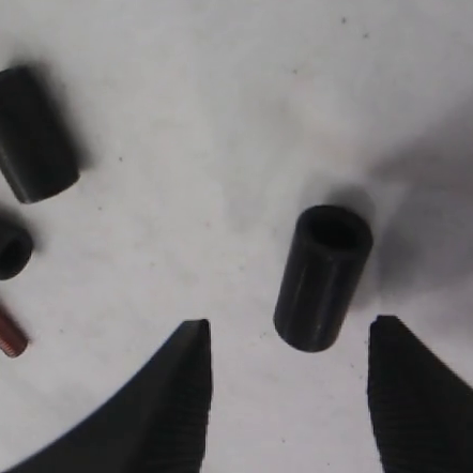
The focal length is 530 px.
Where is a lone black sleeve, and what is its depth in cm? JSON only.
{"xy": [323, 278], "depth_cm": 11.9}
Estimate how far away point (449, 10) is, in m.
0.10
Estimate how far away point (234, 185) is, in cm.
13.6
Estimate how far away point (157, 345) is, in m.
0.18
